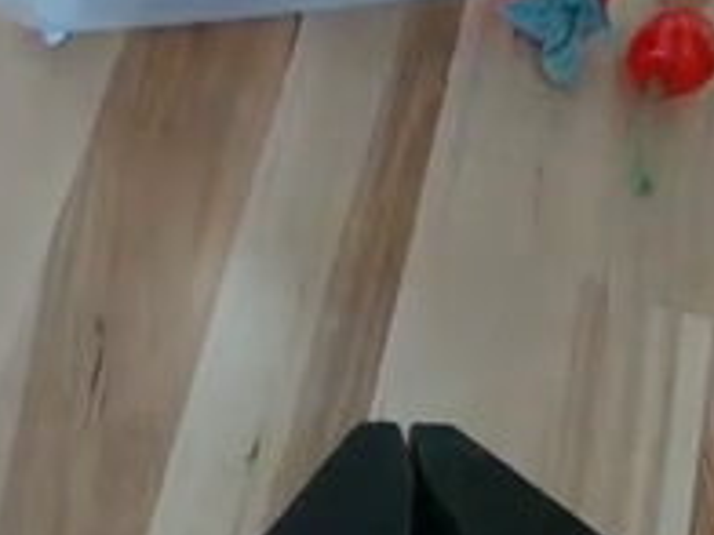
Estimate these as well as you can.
Need the farther of the spot at pixel (x=686, y=274) and the spot at pixel (x=16, y=347) from the camera. -> The spot at pixel (x=686, y=274), I'd say.
i need the depth for the spot at pixel (x=642, y=158) -> That's 33.7 centimeters.
From where this photo was taken, how far away is the spot at pixel (x=304, y=165)? -> About 30.9 centimeters from the camera.
How far does the spot at pixel (x=285, y=474) lie from the point of view of this shot? -> Looks like 27.8 centimeters.
Quick check: how far is the spot at pixel (x=642, y=158) from the spot at pixel (x=285, y=474)? -> They're about 13.9 centimeters apart.
Looking at this photo, is the spot at pixel (x=683, y=63) farther from the camera than the spot at pixel (x=238, y=405)? -> yes
Between the spot at pixel (x=16, y=347) and the spot at pixel (x=686, y=274), what's the distance? -> Looks like 17.9 centimeters.
